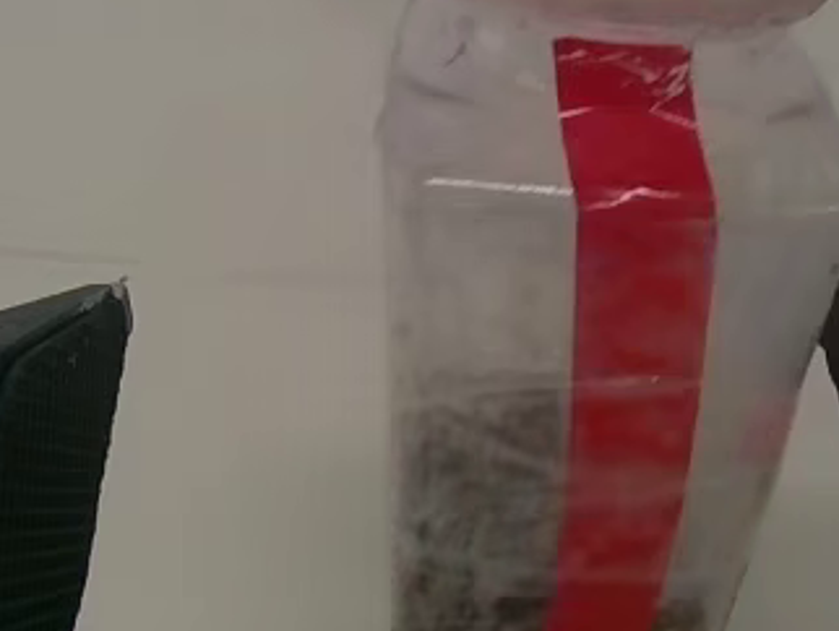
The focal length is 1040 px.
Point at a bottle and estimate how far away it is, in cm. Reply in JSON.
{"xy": [626, 183], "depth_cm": 7.9}
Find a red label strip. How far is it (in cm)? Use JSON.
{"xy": [626, 92], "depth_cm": 8.2}
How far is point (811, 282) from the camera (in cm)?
8.9
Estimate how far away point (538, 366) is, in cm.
8.8
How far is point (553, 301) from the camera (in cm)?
8.4
